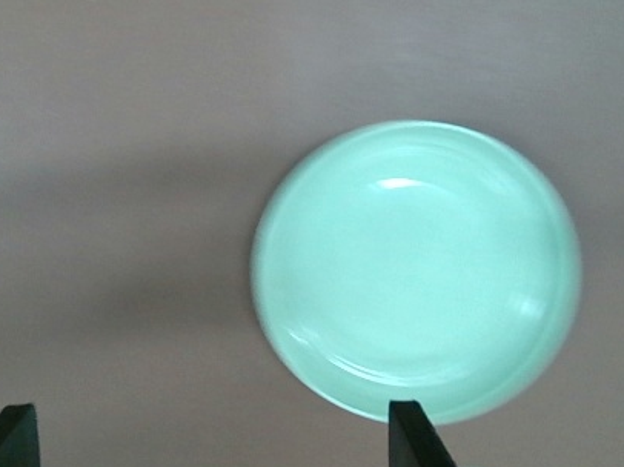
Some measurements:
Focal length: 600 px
### Does the mint green plate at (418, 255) appear on the left or right relative to the tool tip?
right

### How far forward until the jaws are level with the mint green plate (mm)? Just the number.
228

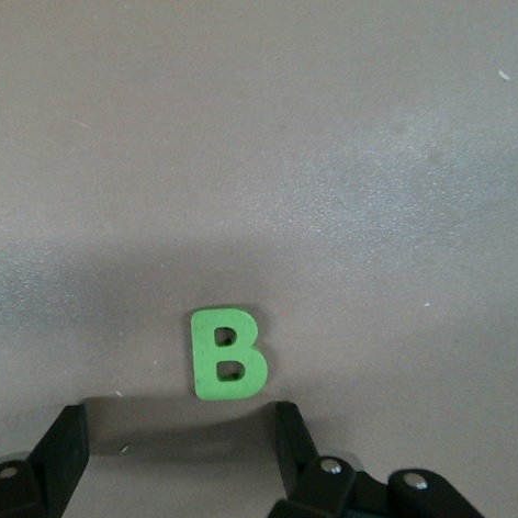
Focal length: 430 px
### Does the green letter appear on the left or right relative to the tool tip?
right

